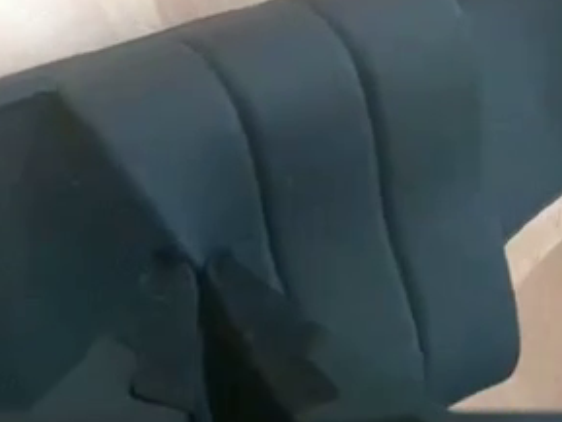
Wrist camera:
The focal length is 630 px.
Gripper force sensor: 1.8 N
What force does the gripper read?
The gripper force sensor reads 1.8 N.
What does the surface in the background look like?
A plain, light beige surface
Is it the point at 281,115 or the point at 316,384 that's closer to the camera?
the point at 316,384
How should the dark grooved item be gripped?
Grip it by an edge of the grooved band with gentle, steady pressure.
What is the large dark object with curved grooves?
Probably a slide sandal
Which one is farther, camera-wise: the point at 214,374 or the black slide at 345,133?
the black slide at 345,133
Let me know the depth of the point at 547,257.
about 10.6 inches
